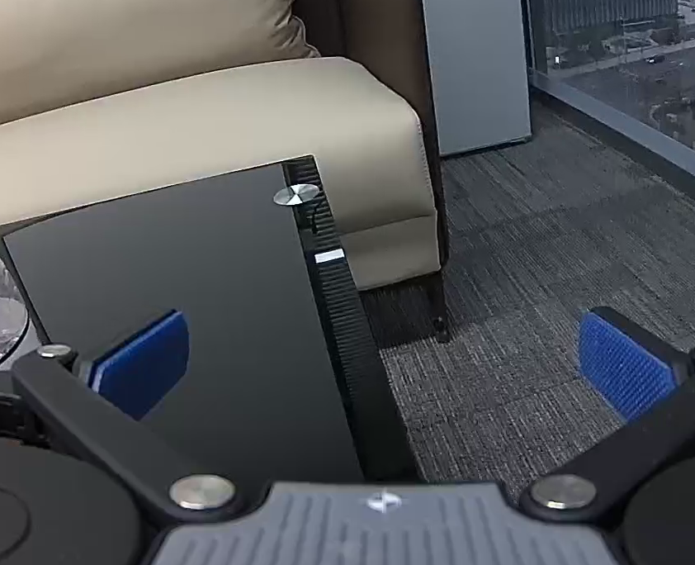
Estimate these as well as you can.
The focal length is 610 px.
distance from camera to pixel (235, 209) - 54.2 cm.
pixel (608, 253) distance from pixel (235, 209) - 91.1 cm.
depth of pixel (266, 274) - 43.1 cm.
pixel (70, 43) ↔ pixel (266, 274) distance - 106.3 cm.
Euclidean pixel (614, 103)–pixel (123, 97) - 122.5 cm.
camera depth of pixel (608, 253) - 119.1 cm.
measured depth of pixel (614, 103) - 146.9 cm.
